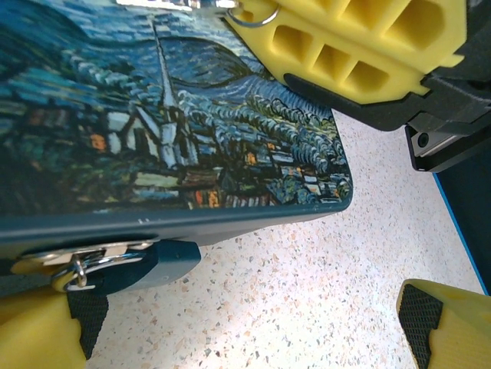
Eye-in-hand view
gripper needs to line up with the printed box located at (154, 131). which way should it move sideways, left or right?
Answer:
left
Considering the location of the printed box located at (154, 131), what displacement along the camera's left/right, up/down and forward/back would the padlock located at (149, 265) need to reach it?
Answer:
0.7 centimetres right, 3.1 centimetres up and 1.8 centimetres back
